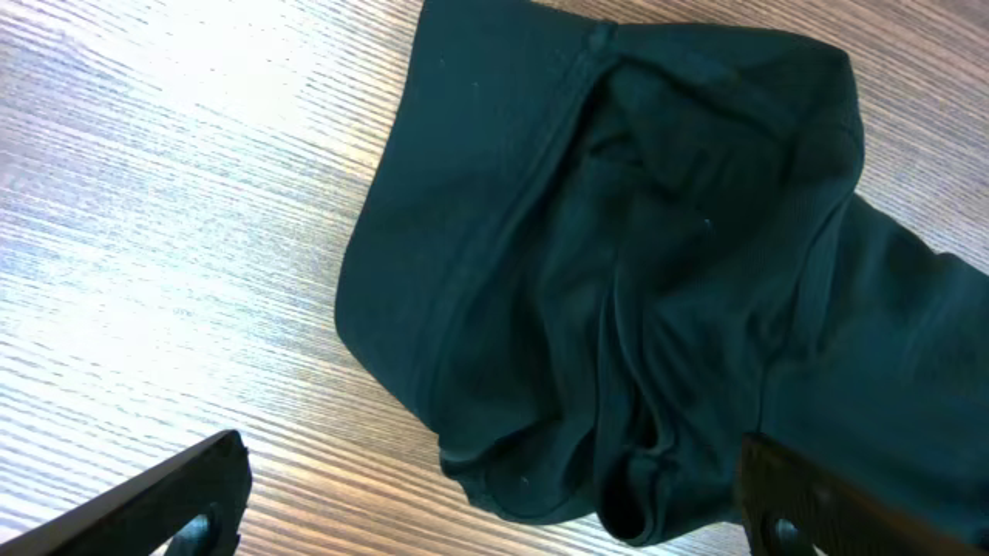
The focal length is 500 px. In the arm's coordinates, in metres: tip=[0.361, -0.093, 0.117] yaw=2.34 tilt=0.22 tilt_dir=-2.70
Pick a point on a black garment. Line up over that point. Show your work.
Black garment: at (634, 292)
Going straight down, the gripper lands at: (473, 284)
Offset right in the picture ~ 0.072 m
Offset up in the picture ~ -0.004 m
Picture right, in the arm's axes = (cos(yaw), sin(yaw)) = (cos(2.34), sin(2.34)) = (-0.696, 0.718)
Picture up, in the arm's axes = (-sin(yaw), cos(yaw)) = (-0.718, -0.696)
Move = offset right * picture right + offset up * picture up = 0.072 * (-0.696, 0.718) + (-0.004) * (-0.718, -0.696) = (-0.047, 0.054) m
Goal = tip + move = (0.361, -0.093) + (-0.047, 0.054) = (0.314, -0.039) m
Distance to move = sqrt((-0.047)**2 + 0.054**2) = 0.072 m
Lined up already (within 0.02 m)? 0.072 >= 0.02, so no
